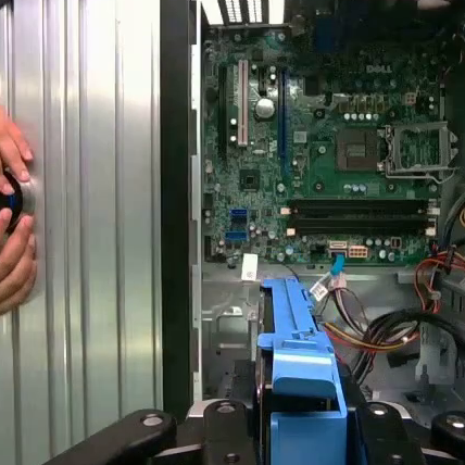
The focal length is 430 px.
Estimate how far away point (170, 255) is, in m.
0.293
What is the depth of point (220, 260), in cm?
44.8
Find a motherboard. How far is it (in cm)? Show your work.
Position in the image: (330, 150)
Edge pixels: (327, 258), (330, 53)
Apparent span = sqrt((330 - 327)**2 + (258 - 53)**2) = 205 px
Actual span ~ 21.0 cm
Distance = focal length * actual span / apparent span = 430 * 21.0 / 205 = 44.0 cm
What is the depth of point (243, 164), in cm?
44.3
